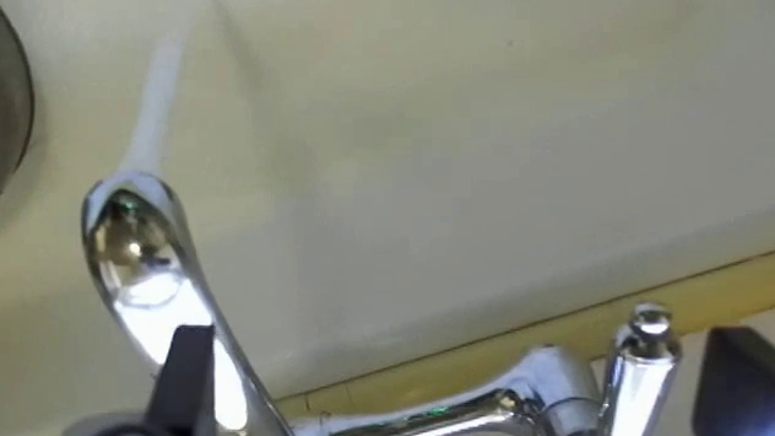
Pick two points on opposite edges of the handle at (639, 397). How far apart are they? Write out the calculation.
True size ≈ 1.7 cm
Edge pixels: (606, 385), (663, 406)
Size in pixels = √((663 − 606)² + (406 − 385)²) = 61 px
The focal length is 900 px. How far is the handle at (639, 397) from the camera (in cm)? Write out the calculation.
Distance from the camera = focal length × true size / size in pixels = 900 × 1.7 / 61 = 25.1 cm
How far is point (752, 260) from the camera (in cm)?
48.4
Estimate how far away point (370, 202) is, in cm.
60.7
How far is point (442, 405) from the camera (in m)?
0.350
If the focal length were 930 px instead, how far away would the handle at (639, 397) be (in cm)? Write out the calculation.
Distance from the camera = focal length × true size / size in pixels = 930 × 1.7 / 61 = 25.9 cm
